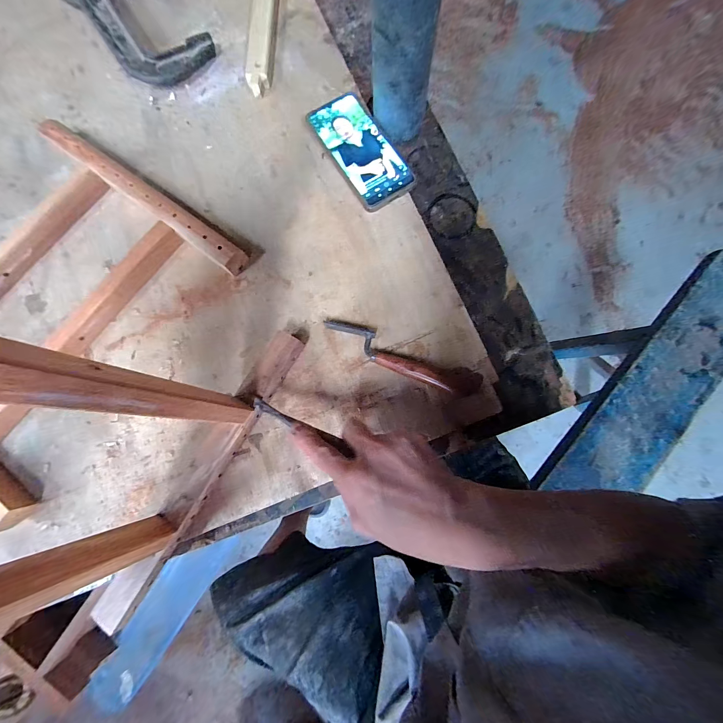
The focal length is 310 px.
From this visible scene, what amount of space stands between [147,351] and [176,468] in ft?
0.471

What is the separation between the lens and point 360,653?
44.4 centimetres

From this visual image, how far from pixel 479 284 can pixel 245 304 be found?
0.294 metres

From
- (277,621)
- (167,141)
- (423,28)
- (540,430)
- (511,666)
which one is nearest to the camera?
(511,666)

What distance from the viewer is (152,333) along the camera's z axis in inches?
14.80

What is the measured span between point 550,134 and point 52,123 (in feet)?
4.933

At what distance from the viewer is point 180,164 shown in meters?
0.419

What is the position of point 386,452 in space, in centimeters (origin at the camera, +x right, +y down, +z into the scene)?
(1.9, 7.0, 23.5)

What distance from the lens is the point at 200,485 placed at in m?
0.307

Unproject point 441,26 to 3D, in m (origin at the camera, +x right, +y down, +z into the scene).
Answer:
(0.326, -1.369, 1.257)

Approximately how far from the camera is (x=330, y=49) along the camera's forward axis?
1.462ft

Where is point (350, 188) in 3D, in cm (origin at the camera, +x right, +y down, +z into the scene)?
(-1.5, -22.6, 40.3)

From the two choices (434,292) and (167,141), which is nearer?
(434,292)

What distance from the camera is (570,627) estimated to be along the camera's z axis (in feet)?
0.661

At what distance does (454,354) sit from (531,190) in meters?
1.217

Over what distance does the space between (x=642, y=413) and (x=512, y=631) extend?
53.9cm

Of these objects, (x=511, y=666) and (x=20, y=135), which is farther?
(x=20, y=135)

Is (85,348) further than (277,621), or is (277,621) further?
(277,621)

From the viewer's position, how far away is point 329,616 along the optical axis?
480 millimetres

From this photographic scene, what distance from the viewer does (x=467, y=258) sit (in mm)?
405

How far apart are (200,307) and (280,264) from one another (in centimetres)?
11.2

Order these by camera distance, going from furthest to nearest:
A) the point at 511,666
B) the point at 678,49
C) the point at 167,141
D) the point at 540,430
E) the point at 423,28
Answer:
the point at 678,49
the point at 540,430
the point at 167,141
the point at 423,28
the point at 511,666

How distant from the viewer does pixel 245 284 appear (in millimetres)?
385
